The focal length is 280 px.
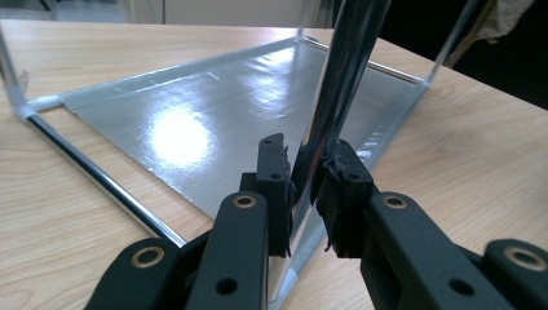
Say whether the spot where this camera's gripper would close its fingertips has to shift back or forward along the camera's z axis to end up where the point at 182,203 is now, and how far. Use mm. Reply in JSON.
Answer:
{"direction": "forward", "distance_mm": 86}

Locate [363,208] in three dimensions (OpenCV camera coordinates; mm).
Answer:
(25, 15, 78)

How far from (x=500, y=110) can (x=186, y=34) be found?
542mm

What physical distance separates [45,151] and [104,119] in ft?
0.188

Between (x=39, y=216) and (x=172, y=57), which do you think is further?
(x=172, y=57)

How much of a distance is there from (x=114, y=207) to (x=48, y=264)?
4.6 centimetres

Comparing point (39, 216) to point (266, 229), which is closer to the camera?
point (266, 229)

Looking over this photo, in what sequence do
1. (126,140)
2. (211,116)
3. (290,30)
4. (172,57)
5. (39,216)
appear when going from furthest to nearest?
(290,30)
(172,57)
(211,116)
(126,140)
(39,216)

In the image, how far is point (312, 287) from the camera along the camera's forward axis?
0.538 feet

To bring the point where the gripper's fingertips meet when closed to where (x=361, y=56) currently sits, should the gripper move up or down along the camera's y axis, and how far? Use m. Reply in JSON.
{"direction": "up", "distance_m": 0.028}

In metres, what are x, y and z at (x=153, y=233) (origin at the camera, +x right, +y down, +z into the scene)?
(-0.076, 0.049, 0.175)

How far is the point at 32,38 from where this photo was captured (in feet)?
1.243

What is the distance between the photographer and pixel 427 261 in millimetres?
54

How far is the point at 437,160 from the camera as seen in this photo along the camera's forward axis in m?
0.298

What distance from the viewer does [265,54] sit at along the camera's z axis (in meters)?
0.477

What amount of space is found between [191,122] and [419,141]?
0.840ft

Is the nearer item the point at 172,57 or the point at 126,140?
the point at 126,140

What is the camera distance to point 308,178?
0.304 ft

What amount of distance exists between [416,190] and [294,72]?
10.15 inches

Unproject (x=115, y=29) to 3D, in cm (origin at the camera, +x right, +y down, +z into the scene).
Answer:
(-26.2, -20.9, 46.1)

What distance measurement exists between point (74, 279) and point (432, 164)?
311 millimetres

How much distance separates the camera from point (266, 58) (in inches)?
18.21

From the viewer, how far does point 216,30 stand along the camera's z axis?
54.8cm

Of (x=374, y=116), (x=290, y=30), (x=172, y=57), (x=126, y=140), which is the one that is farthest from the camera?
(x=290, y=30)

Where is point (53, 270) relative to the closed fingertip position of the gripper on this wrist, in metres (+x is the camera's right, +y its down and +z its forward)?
(-0.127, 0.059, 0.036)

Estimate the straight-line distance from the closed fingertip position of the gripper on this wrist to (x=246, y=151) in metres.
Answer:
0.149

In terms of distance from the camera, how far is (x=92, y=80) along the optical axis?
12.34 inches
